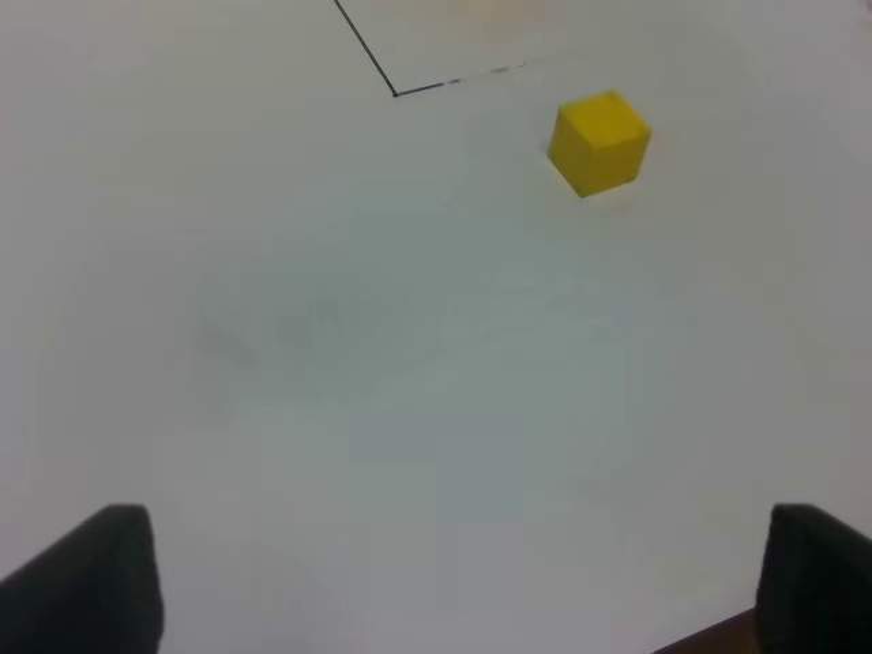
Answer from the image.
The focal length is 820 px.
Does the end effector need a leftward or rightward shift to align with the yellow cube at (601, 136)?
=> right
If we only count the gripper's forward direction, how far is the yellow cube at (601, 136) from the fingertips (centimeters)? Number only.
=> 36.6
